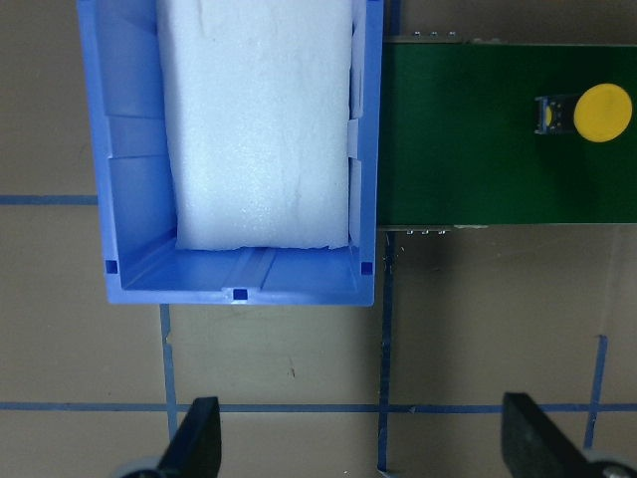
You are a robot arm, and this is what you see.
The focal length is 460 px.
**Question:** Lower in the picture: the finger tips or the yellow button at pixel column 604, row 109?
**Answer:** In the picture, the finger tips appear lower than the yellow button at pixel column 604, row 109.

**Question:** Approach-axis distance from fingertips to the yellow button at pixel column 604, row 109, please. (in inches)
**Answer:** I'd say 7 in.

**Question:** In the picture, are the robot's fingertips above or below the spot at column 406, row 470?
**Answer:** In the picture, the robot's fingertips are above the spot at column 406, row 470.

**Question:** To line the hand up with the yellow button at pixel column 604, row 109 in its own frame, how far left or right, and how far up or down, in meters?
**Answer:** Move the gripper 0.18 m right and 0.13 m up.

